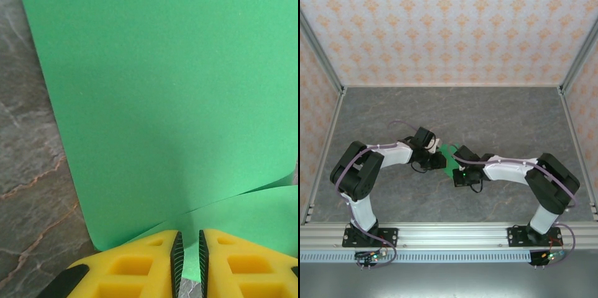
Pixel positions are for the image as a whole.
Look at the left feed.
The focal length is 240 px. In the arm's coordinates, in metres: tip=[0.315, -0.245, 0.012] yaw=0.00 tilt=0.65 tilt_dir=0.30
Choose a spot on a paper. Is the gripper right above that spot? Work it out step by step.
Paper: pixel (177, 111)
Spot straight below the gripper: (185, 237)
Offset right in the image ≈ -0.002 m
Offset up in the image ≈ 0.049 m
Image right, in the arm's axes = (cos(yaw), sin(yaw)) = (cos(0.00), sin(0.00)) = (1.000, 0.000)
Image up, in the arm's axes = (-sin(yaw), cos(yaw)) = (0.000, 1.000)
Move = offset right × image right + offset up × image up = -0.002 × (1.000, 0.000) + 0.049 × (0.000, 1.000) = (-0.002, 0.049) m
New position = tip + move = (0.315, -0.245) + (-0.002, 0.049) = (0.313, -0.196) m
Length of the move = √((-0.002)² + 0.049²) = 0.049 m
Lined up (within 0.02 m)? 0.049 ≥ 0.02, so no
